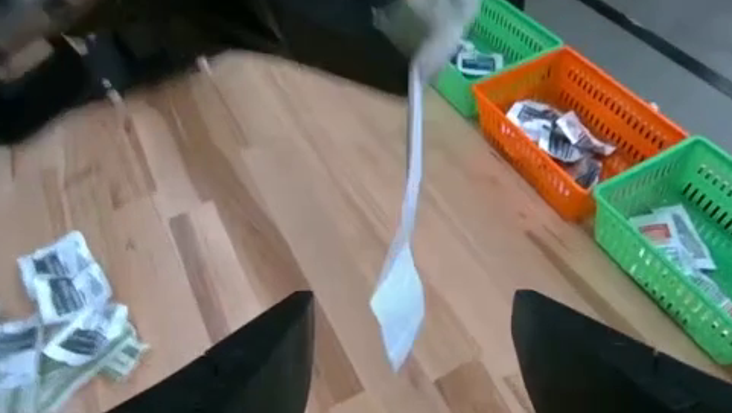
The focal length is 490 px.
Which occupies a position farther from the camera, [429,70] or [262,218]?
[262,218]

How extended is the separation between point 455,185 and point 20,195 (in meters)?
0.427

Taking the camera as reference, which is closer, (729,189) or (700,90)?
(729,189)

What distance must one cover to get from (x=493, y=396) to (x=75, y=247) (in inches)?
14.83

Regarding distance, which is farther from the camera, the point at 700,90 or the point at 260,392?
the point at 700,90

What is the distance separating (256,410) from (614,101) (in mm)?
458

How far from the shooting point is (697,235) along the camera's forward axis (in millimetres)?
387

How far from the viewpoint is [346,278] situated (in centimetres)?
40.2

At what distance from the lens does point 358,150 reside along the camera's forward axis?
1.608 ft

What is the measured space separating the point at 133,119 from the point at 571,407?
1.865 ft

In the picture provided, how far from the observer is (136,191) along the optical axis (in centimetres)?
48.2

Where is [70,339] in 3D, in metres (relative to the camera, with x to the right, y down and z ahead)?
(-0.228, 0.102, 0.379)

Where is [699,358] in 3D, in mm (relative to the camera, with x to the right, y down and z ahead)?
(232, 106, 334)

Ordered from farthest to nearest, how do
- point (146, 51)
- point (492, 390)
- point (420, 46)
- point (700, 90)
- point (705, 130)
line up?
point (700, 90) > point (705, 130) > point (146, 51) > point (492, 390) > point (420, 46)

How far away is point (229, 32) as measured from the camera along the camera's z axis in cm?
13.3

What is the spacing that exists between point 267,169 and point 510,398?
0.299 meters

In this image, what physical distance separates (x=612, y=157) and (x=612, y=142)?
0.051 ft

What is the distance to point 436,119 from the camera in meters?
0.508

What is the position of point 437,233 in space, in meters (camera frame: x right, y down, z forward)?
(0.061, 0.024, 0.421)

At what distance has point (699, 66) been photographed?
1781 mm

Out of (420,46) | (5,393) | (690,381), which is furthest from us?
(5,393)

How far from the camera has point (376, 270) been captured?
1.323 ft

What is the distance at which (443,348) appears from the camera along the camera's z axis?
35.7 centimetres
